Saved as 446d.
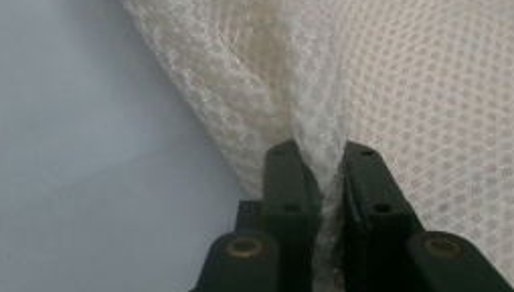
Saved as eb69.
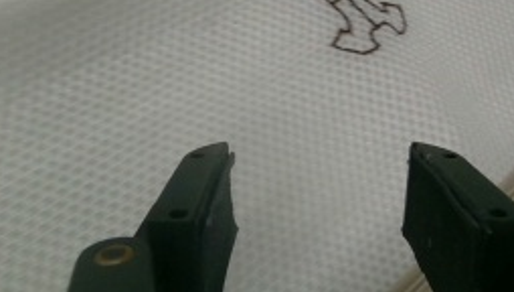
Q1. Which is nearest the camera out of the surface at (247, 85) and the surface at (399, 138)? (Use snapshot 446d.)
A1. surface at (247, 85)

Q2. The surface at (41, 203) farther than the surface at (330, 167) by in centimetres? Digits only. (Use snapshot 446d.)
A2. 3.4

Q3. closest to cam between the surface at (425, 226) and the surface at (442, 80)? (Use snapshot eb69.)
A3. surface at (425, 226)

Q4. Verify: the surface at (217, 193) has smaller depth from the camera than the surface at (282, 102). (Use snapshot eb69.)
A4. yes

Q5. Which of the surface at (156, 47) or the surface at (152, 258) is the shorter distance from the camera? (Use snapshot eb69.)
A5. surface at (152, 258)

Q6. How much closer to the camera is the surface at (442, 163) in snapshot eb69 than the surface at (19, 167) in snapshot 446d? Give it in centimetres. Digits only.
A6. 5.1

